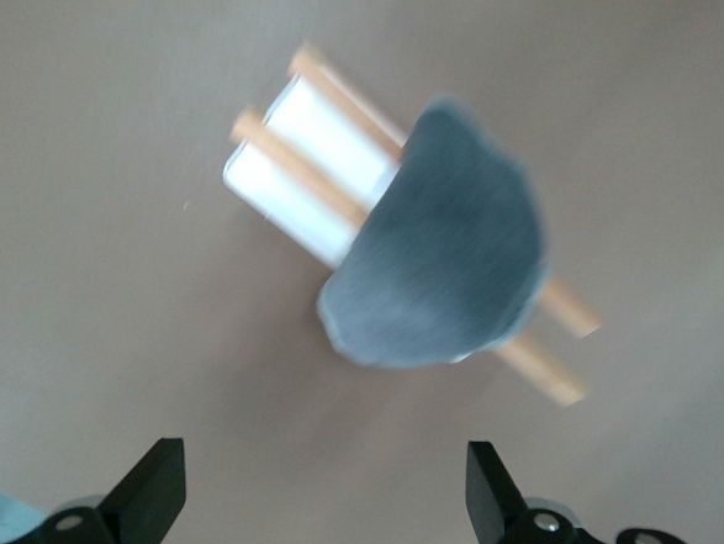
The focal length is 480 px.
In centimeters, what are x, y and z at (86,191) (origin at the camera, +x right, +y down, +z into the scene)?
(-18.5, -5.4, 31.7)

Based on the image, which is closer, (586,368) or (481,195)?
(481,195)

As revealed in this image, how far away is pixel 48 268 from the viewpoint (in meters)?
0.32

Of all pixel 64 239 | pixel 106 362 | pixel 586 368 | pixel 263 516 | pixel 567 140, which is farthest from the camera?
pixel 586 368

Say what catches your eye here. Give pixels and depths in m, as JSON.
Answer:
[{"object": "rack", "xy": [312, 172], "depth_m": 0.283}, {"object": "towel", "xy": [442, 264], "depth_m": 0.204}]

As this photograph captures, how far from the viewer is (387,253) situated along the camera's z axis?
217mm

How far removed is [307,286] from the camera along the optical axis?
1.183 feet

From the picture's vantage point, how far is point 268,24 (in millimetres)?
315

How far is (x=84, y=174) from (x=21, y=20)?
96 millimetres

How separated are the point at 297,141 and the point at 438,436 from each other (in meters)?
0.27

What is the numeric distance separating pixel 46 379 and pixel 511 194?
1.116 feet

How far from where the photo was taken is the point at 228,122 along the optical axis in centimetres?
32.4

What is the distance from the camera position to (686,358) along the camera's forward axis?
445 mm

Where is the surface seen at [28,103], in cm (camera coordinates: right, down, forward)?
(-21.2, -10.7, 29.9)

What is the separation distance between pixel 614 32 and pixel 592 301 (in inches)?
8.42

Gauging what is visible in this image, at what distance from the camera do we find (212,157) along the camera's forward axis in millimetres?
327

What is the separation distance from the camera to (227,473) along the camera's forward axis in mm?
383

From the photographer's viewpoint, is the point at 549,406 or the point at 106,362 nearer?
the point at 106,362
